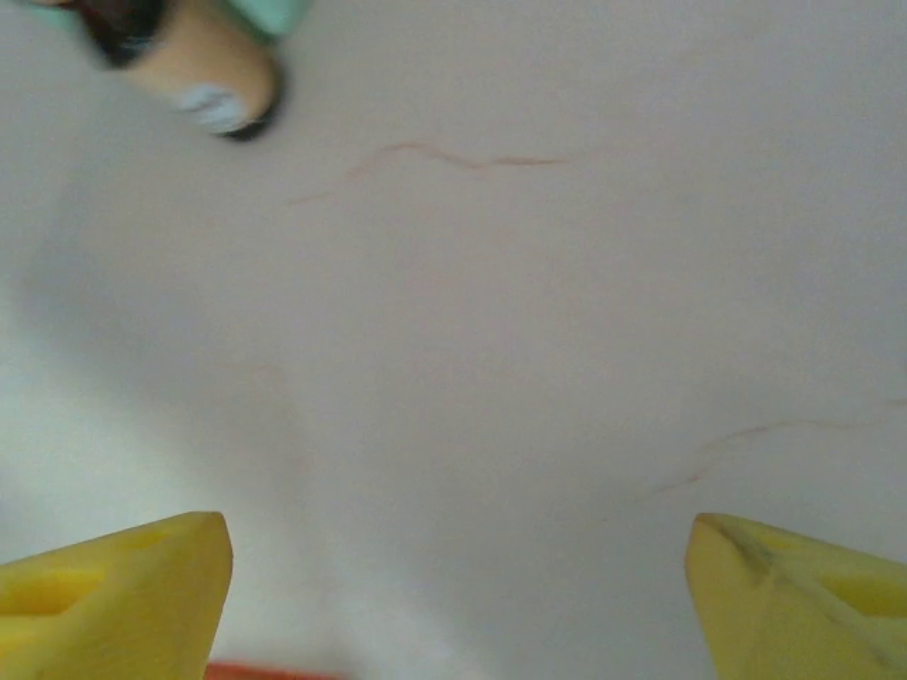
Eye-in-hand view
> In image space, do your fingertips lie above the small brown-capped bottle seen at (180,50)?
no
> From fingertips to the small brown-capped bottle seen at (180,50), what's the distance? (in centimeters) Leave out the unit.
19.8
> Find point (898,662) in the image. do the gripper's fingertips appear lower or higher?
higher
